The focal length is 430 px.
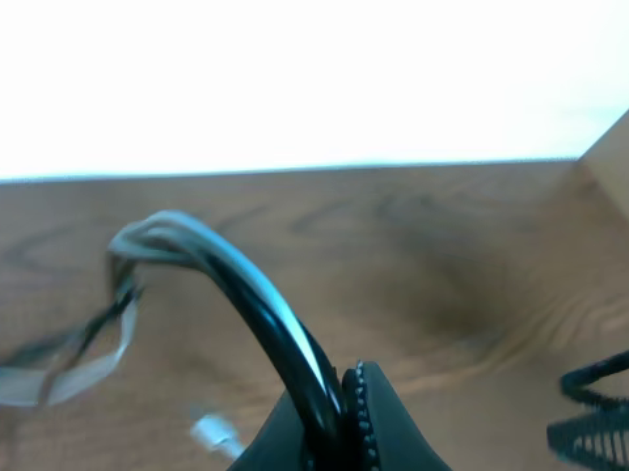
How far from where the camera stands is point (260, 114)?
52.8cm

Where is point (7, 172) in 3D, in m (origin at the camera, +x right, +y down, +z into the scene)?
(-0.338, -0.070, 0.487)

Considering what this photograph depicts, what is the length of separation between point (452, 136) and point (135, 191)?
48.6 centimetres

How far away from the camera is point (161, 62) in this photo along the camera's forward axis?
0.434 m

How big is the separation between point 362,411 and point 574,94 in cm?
81.1

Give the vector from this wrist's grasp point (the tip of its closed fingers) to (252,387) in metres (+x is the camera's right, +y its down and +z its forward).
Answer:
(-0.067, 0.120, 0.337)

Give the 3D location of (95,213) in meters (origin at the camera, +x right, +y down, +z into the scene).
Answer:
(-0.249, -0.025, 0.498)

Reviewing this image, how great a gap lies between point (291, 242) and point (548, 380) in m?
0.380

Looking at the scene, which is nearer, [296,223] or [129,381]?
[129,381]

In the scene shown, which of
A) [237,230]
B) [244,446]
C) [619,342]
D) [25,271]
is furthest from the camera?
[619,342]

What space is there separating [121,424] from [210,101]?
342 millimetres

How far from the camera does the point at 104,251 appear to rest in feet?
1.556

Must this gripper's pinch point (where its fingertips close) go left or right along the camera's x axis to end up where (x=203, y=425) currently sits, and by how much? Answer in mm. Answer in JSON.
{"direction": "left", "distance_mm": 107}

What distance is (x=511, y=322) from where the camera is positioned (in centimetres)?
57.3

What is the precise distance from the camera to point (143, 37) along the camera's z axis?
408 millimetres

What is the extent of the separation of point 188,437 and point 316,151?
39.8 centimetres

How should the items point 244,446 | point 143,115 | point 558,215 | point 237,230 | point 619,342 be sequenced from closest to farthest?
point 244,446 < point 143,115 < point 237,230 < point 619,342 < point 558,215

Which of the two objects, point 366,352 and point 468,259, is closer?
point 366,352

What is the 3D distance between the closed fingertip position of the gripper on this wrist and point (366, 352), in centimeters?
41.0

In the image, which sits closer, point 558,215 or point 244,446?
point 244,446

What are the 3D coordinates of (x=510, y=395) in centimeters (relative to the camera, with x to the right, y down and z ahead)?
(24.1, 19.7, 50.6)

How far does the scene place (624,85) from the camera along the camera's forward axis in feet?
2.363

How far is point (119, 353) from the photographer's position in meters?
0.418

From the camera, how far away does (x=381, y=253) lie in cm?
58.1

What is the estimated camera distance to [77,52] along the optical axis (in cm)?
40.3

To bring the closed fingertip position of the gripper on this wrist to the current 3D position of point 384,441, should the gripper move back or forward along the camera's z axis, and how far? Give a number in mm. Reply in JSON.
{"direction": "back", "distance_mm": 34}

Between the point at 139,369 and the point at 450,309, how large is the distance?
377mm
